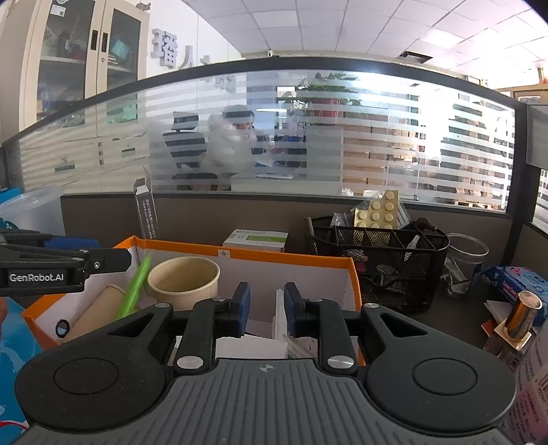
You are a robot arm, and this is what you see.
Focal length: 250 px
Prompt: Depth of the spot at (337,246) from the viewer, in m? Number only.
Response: 0.296

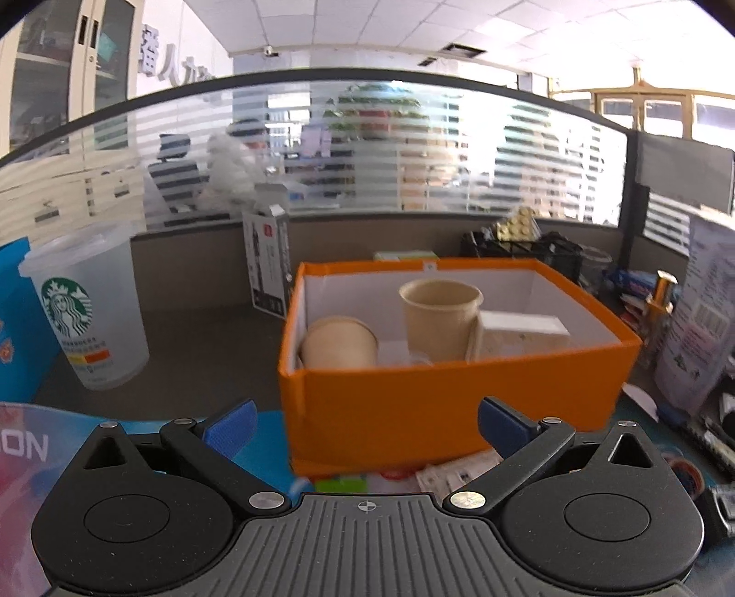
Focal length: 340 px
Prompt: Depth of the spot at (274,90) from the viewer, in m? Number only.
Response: 0.380

